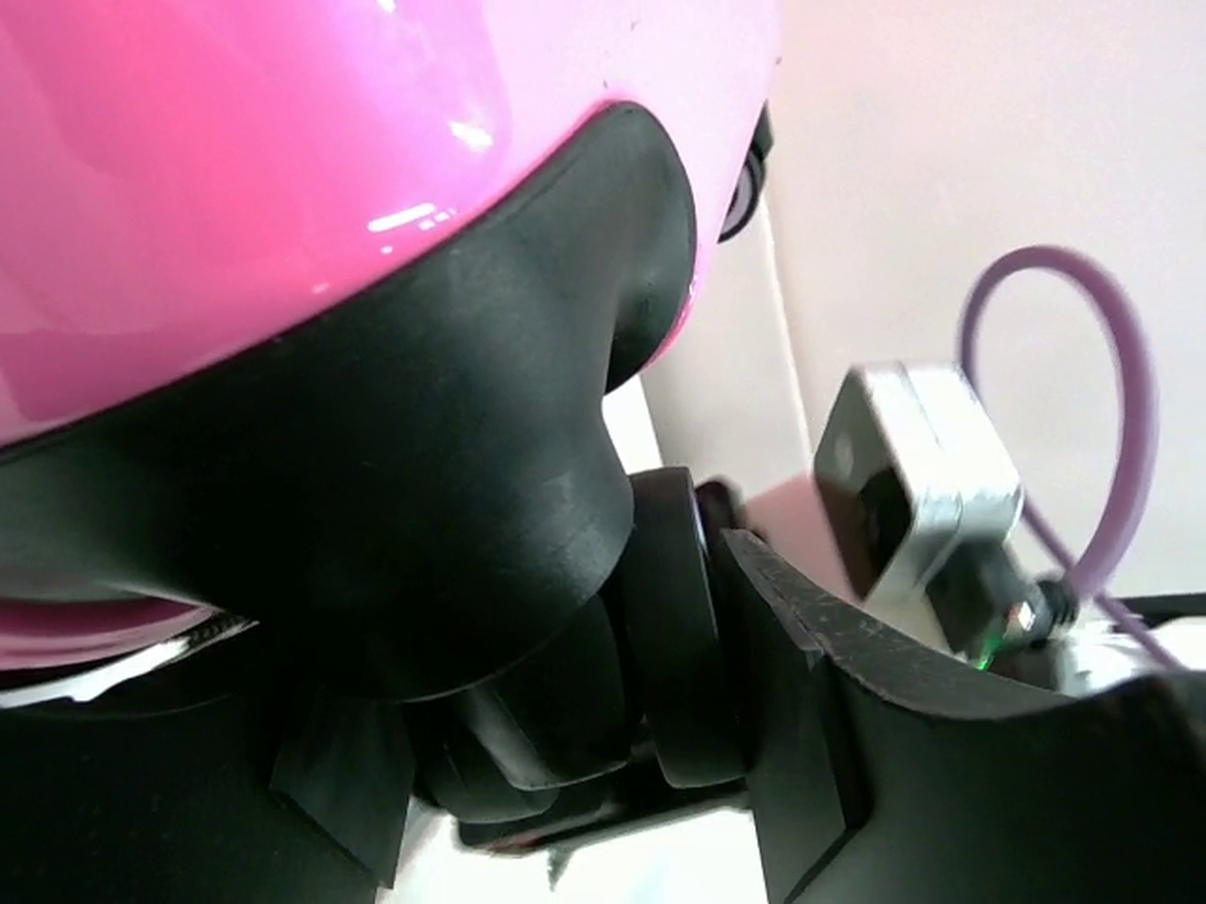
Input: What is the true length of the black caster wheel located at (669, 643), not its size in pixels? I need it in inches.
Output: 2.1 inches
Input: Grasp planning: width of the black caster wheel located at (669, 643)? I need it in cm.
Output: 1.4 centimetres
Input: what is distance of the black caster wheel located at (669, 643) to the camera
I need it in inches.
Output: 4.4 inches
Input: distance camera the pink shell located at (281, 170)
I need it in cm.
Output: 5.4 centimetres
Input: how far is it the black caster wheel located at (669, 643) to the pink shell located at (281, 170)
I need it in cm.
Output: 8.4 centimetres
